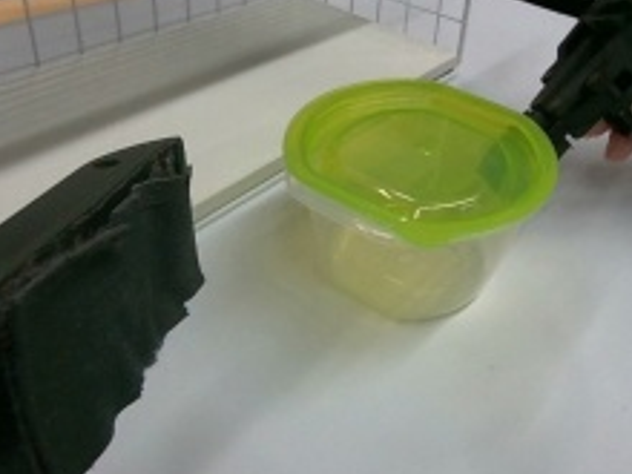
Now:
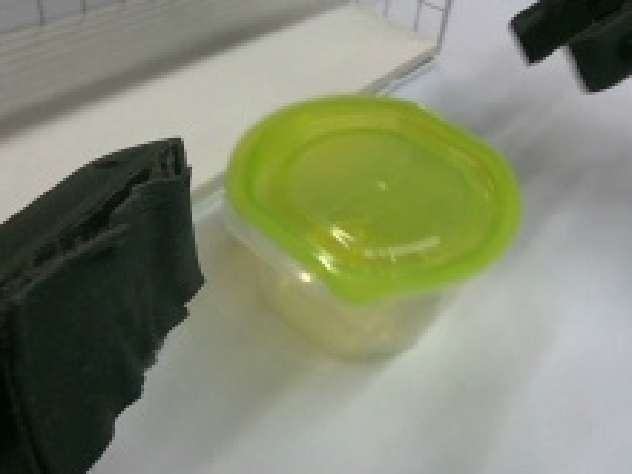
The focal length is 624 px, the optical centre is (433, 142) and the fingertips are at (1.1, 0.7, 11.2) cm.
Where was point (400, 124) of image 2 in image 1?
[435, 103]
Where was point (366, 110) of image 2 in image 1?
[401, 93]
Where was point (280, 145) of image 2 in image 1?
[328, 125]
